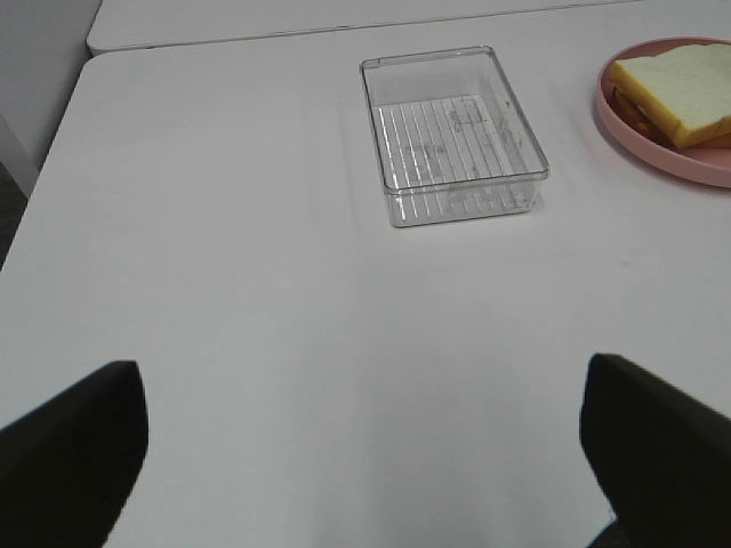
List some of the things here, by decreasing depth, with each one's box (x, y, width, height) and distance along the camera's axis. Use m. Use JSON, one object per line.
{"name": "sandwich", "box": [610, 43, 121, 105], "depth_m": 0.517}
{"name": "pink plate", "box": [596, 38, 135, 149], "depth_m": 0.471}

